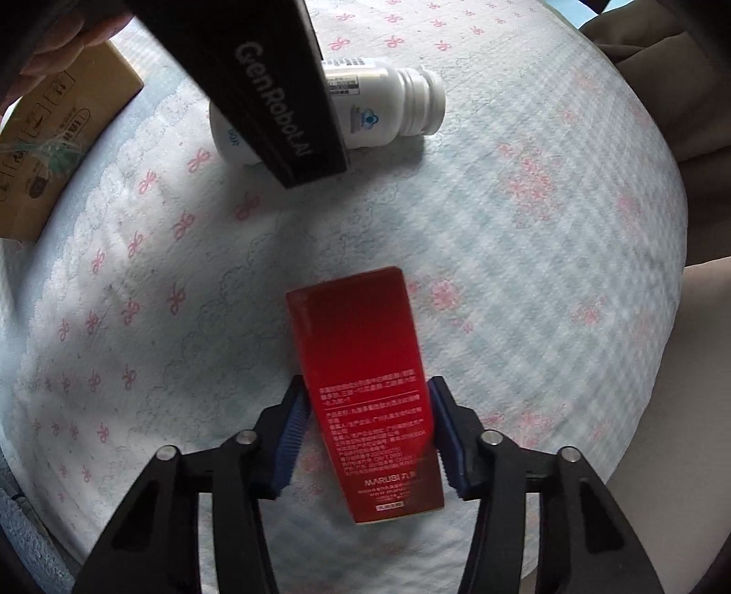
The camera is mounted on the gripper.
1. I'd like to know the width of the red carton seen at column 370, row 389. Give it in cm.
approx. 4 cm
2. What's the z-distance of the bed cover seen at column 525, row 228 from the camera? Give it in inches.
approx. 5 in
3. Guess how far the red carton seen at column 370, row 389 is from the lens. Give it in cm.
approx. 9 cm
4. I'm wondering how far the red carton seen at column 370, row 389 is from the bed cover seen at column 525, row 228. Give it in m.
approx. 0.12 m
